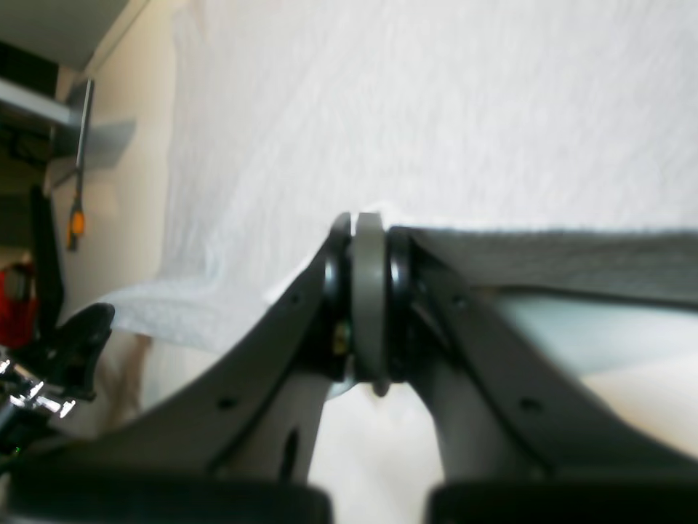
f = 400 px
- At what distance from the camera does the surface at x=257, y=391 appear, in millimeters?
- 61 millimeters.
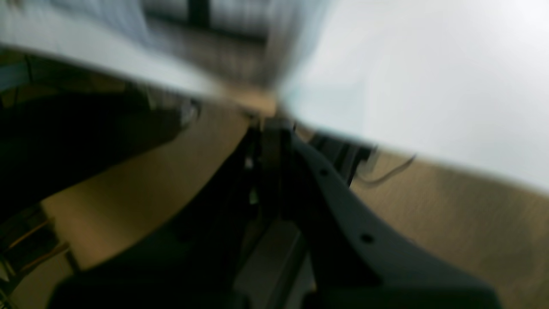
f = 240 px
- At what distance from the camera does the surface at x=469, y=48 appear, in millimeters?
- 75 millimeters.
